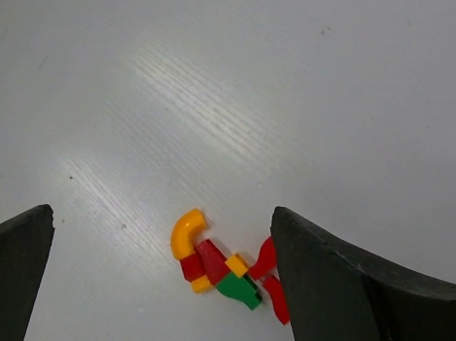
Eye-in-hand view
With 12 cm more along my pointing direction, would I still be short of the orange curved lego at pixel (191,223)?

No.

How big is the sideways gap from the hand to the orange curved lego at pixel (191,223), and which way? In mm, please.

Right 18 mm.

